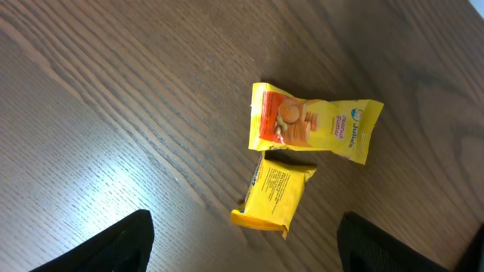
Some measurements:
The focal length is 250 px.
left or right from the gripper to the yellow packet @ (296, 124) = right
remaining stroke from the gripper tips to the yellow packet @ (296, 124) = 14 cm
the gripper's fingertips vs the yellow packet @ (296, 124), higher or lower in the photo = lower
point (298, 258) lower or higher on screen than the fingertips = lower
